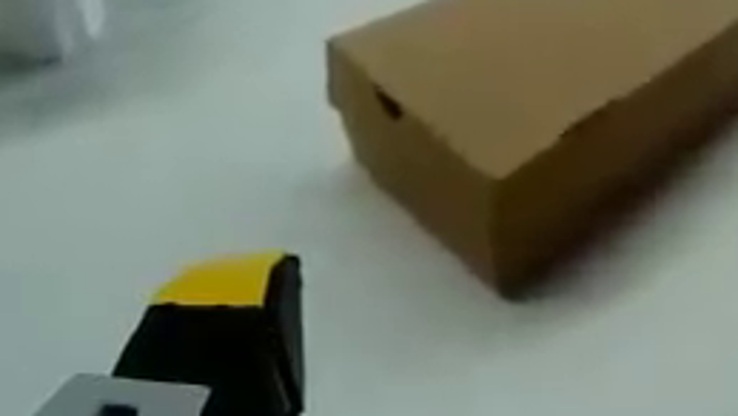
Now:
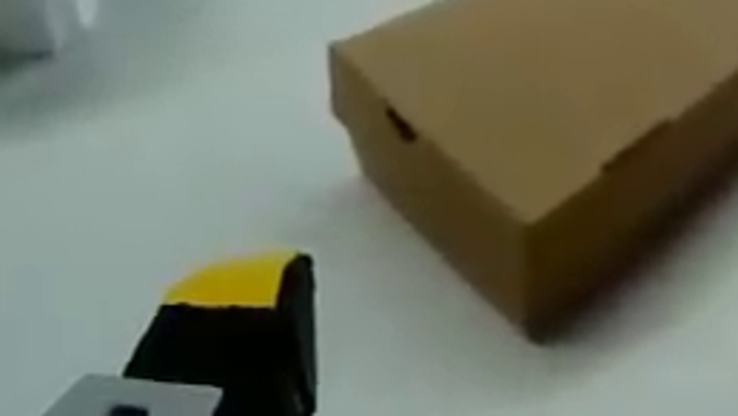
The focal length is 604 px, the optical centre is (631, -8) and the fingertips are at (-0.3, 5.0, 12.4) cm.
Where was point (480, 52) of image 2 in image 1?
[458, 44]
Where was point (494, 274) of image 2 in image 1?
[468, 237]
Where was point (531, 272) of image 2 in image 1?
[498, 229]
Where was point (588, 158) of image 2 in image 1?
[549, 127]
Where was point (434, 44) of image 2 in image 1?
[420, 38]
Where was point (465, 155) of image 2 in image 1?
[443, 124]
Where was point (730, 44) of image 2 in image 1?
[680, 36]
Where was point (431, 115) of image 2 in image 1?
[415, 95]
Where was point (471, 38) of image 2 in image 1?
[453, 33]
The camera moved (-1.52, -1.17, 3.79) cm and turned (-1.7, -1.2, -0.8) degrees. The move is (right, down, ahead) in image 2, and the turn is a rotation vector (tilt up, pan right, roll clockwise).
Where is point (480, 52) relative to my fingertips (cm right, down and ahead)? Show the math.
Same point in image 1: (458, 44)
Lens distortion: small
With the camera's turn undone = (458, 44) rotated by (1.7, 1.2, 0.8) degrees = (471, 23)
Disparity in y = 23 − 52 = -29 px
Pixels from centre = 23 − (-8) = 31 px
Depth = (focal length × move down − pixels from centre × move ahead) ÷ disparity = (604 × (-1.17) − 31 × 3.79) ÷ (-29) = (-706.68 − 117.49) ÷ (-29) = -824.17 ÷ (-29) = 28.4 cm
Right of the camera ≈ -7.3 cm
Down from the camera ≈ 2.9 cm
Offset = (right, down, depth) − fingertips = (-7.3, 2.9, 28.4) − (-0.3, 5.0, 12.4) = (-7.0, -2.1, 16.0) cm
Between the fingers? no
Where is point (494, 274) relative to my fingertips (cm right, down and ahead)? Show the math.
Same point in image 1: (468, 237)
Lens distortion: too large to triangulate
Estimated depth ≈ 23.2 cm
Right of the camera ≈ -5.8 cm
Down from the camera ≈ 12.0 cm
Offset = (right, down, depth) − fingertips = (-5.8, 12.0, 23.2) − (-0.3, 5.0, 12.4) = (-5.5, 7.0, 10.8) cm
Between the fingers? no
